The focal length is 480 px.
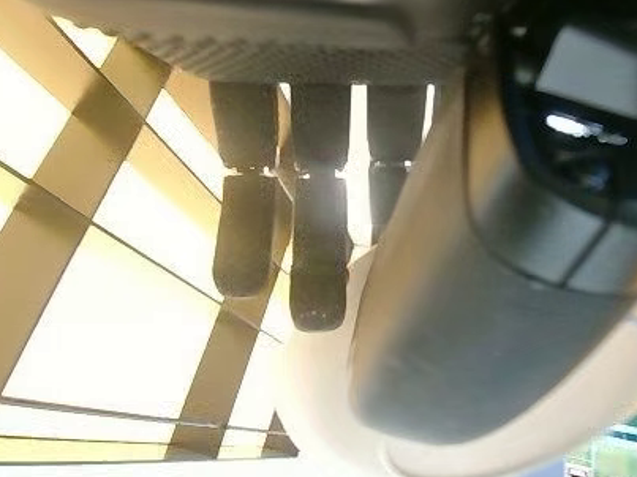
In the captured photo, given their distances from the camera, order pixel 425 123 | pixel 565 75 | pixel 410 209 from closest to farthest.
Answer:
1. pixel 565 75
2. pixel 410 209
3. pixel 425 123

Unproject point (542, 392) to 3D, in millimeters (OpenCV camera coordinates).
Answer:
(41, 28, 84)

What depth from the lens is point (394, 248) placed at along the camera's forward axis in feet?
0.283

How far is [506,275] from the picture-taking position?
62 mm

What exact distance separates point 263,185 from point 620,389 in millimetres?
125

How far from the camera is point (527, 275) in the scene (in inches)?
2.38

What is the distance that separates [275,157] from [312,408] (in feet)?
0.232

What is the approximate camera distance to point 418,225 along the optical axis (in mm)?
75

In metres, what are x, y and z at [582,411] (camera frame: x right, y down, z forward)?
(0.087, 0.057, 0.151)

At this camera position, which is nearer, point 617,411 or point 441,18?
point 441,18

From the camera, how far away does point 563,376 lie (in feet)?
0.262

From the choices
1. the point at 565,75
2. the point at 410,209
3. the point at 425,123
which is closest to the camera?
the point at 565,75

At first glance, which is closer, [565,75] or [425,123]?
[565,75]

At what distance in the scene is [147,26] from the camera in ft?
0.218

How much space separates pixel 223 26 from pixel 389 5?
23 millimetres

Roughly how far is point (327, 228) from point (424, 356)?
57 mm

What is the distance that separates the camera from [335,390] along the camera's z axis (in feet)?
0.428

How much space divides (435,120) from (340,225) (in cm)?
7.0

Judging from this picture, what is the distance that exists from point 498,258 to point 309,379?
8.6 centimetres

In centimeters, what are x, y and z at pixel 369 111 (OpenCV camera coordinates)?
(1.4, -3.4, 12.9)

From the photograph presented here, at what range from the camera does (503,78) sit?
52mm

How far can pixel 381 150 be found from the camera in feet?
0.445

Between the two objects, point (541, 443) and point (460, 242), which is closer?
point (460, 242)
